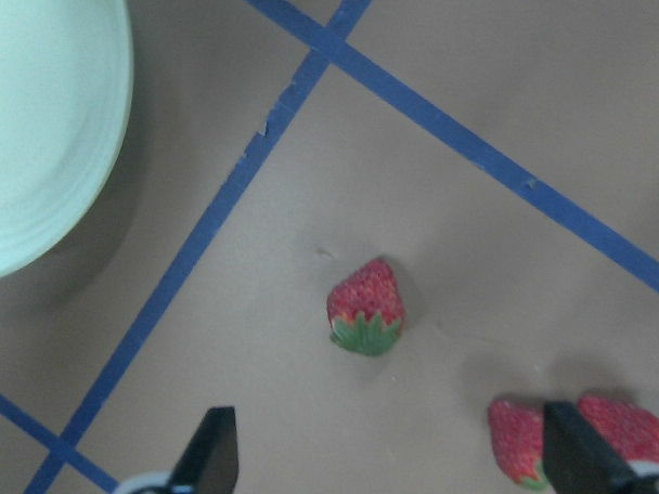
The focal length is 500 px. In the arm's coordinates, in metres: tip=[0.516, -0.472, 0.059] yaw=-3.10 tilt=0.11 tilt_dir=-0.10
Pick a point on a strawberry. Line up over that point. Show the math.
Strawberry: at (364, 304)
Going straight down, the gripper lands at: (393, 355)
Offset right in the picture: about -0.010 m
Offset up in the picture: about 0.028 m
Picture right, in the arm's axes = (cos(yaw), sin(yaw)) = (cos(-3.10), sin(-3.10)) = (-0.999, -0.042)
Picture up, in the arm's axes = (-sin(yaw), cos(yaw)) = (0.042, -0.999)
Move = offset right * picture right + offset up * picture up = -0.010 * (-0.999, -0.042) + 0.028 * (0.042, -0.999) = (0.011, -0.028) m
New position = tip + move = (0.516, -0.472) + (0.011, -0.028) = (0.527, -0.500) m
Distance to move = sqrt(0.011^2 + (-0.028)^2) = 0.030 m
Lined up to begin with (within 0.02 m)? 0.030 >= 0.02, so no
